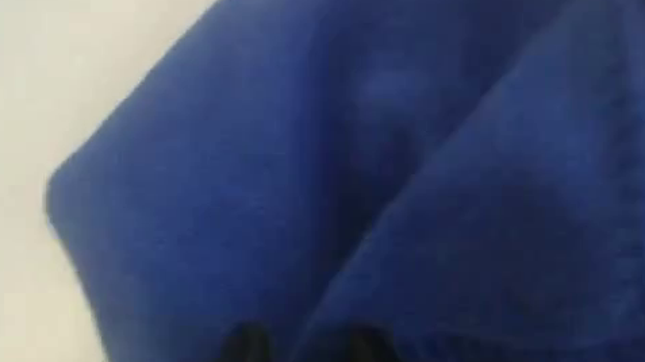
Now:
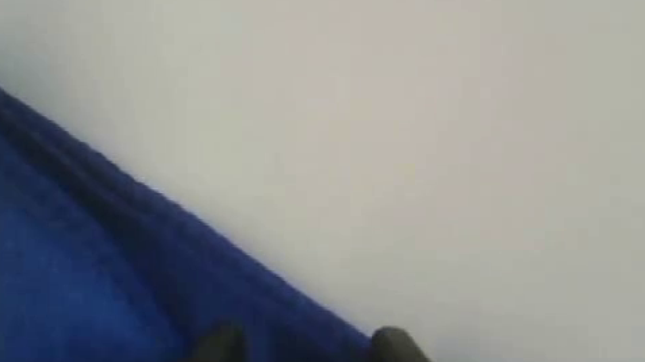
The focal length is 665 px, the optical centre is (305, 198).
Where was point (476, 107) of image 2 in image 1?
out of view
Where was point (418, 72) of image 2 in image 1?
out of view
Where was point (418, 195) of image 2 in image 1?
out of view
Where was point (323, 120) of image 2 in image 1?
out of view
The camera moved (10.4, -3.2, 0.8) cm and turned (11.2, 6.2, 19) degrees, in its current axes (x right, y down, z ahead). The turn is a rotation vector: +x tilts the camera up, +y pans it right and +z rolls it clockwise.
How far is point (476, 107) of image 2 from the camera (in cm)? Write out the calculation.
Match in image 1: out of view, so can't triangulate
Depth ≈ 14.1 cm
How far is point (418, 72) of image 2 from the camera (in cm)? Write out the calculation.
Match in image 1: out of view, so can't triangulate
Depth ≈ 14.6 cm
